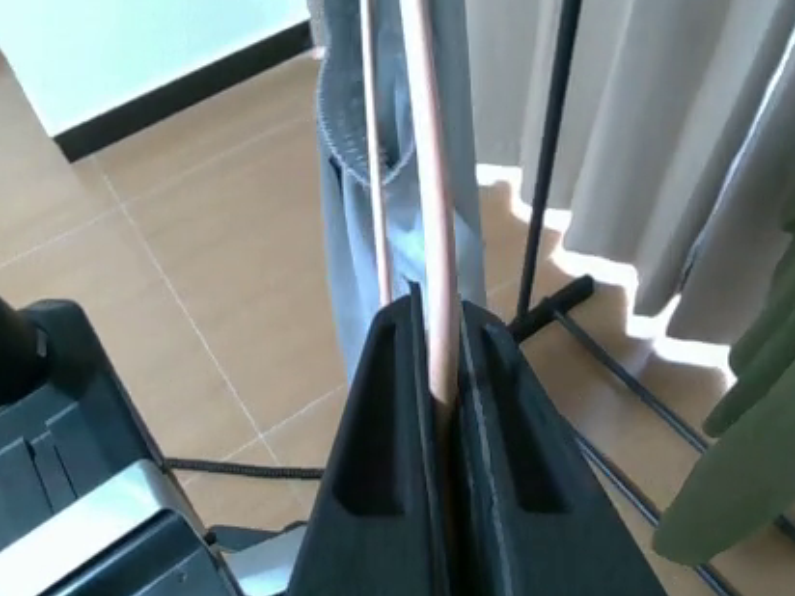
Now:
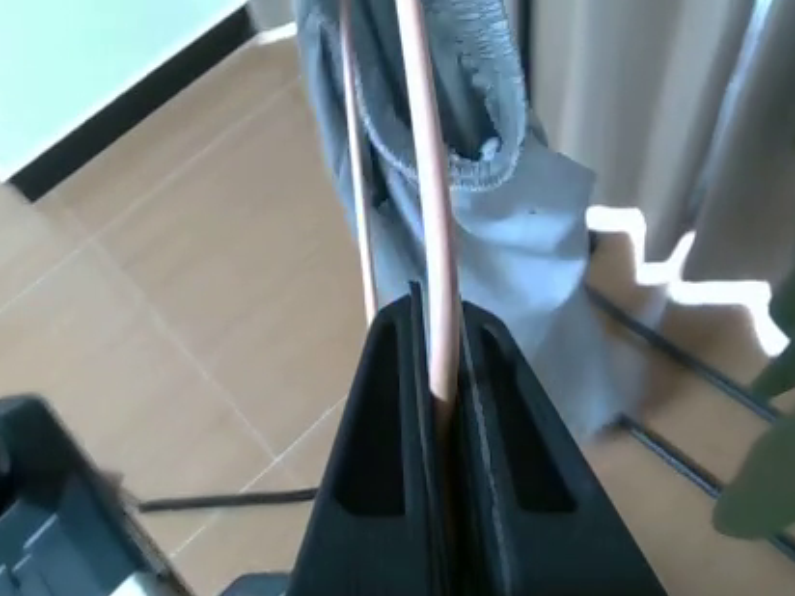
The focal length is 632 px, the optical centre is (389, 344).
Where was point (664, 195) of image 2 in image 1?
[659, 257]
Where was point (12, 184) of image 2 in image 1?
[57, 141]
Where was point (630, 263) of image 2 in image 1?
[622, 314]
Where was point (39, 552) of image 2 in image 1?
[57, 431]
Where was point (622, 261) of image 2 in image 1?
[615, 311]
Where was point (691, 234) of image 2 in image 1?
[679, 295]
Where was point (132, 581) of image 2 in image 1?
[137, 466]
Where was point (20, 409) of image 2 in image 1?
[60, 310]
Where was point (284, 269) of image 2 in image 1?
[300, 263]
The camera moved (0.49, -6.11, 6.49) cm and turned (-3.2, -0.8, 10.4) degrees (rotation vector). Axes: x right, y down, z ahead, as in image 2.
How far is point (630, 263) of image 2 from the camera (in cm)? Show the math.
Match in image 1: (622, 314)
Lens distortion: small
With the camera's turn undone = (622, 314) rotated by (3.2, 0.8, -10.4) degrees = (621, 235)
Shift in y = 235 - 263 = -28 px
Pixels from centre = 235 - 344 = -109 px
Depth = (focal length * move down - pixels from centre * move ahead) / shift = (632 * (-6.11) - (-109) * 6.49) / (-28) = (-3861.52 - (-707.41)) / (-28) = -3154.11 / (-28) = 112.6 cm
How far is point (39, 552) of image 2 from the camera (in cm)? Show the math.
Match in image 1: (57, 431)
Lens distortion: small
With the camera's turn undone = (57, 431) rotated by (3.2, 0.8, -10.4) degrees = (89, 452)
Shift in y = 452 - 552 = -100 px
Pixels from centre = 452 - 344 = 108 px
Depth = (focal length * move down - pixels from centre * move ahead) / shift = (632 * (-6.11) - 108 * 6.49) / (-100) = (-3861.52 - 700.92) / (-100) = -4562.44 / (-100) = 45.6 cm
